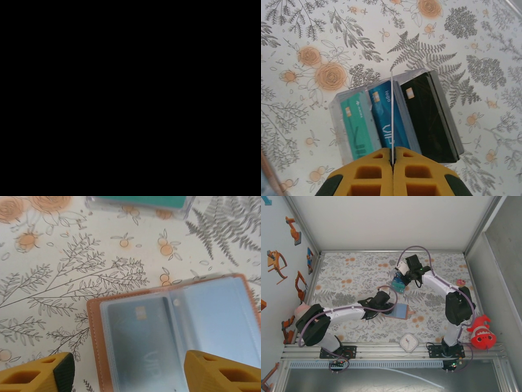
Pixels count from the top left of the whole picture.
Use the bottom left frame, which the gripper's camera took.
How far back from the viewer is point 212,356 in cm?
8.2

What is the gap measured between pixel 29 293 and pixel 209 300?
16.5 centimetres

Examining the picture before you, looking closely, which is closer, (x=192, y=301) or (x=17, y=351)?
(x=17, y=351)

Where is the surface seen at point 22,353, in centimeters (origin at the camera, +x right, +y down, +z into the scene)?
(-8.9, 4.9, 13.6)

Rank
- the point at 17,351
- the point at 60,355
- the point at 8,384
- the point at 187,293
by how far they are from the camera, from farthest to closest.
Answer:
the point at 187,293
the point at 17,351
the point at 60,355
the point at 8,384

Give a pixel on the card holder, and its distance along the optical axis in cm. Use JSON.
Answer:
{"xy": [175, 322], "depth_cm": 15.4}

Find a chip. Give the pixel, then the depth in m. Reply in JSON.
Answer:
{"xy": [140, 313], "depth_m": 0.149}

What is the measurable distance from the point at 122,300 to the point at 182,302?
5.7 centimetres

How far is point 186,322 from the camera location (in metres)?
0.159

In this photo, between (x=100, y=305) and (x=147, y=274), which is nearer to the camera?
(x=100, y=305)

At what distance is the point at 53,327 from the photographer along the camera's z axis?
0.144 metres

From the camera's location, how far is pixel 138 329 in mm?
144

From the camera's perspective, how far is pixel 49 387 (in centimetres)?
6.7

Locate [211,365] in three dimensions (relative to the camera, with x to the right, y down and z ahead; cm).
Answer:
(3.4, 3.0, 7.2)

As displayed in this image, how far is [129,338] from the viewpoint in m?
0.141

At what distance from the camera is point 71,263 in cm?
15.8

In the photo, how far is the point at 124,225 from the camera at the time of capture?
0.174 m

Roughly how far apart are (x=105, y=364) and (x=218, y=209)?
20.1cm

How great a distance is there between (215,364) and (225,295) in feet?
0.347
